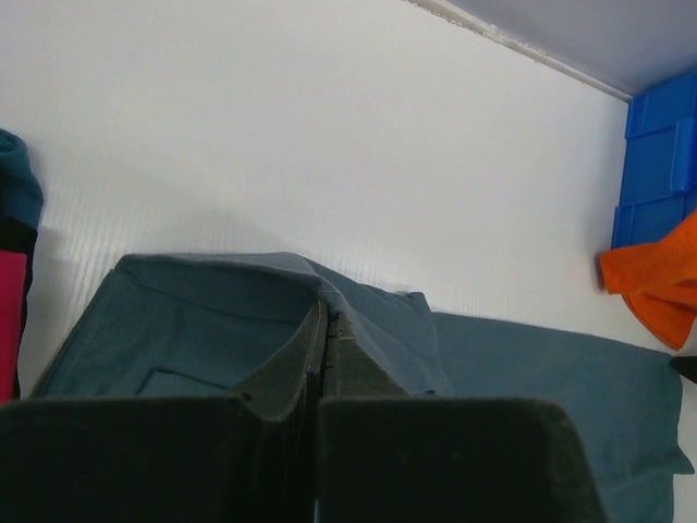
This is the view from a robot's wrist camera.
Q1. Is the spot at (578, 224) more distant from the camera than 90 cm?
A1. Nope

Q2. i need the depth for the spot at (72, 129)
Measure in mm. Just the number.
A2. 253

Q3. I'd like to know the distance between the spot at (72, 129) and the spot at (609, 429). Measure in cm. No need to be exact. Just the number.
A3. 54

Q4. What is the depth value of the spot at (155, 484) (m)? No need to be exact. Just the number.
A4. 0.03

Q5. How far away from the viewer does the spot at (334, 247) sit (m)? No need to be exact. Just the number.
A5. 0.32

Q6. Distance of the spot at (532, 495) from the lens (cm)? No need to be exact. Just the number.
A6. 3

